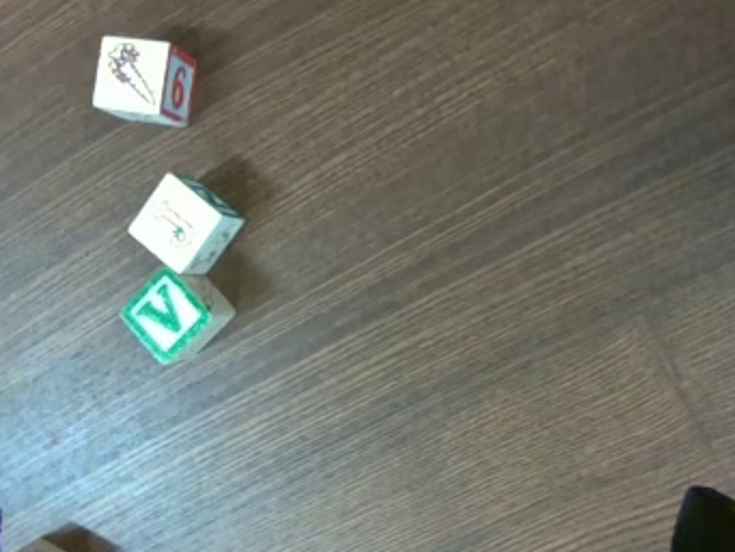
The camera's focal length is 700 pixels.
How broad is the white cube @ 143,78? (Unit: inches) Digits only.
1.5
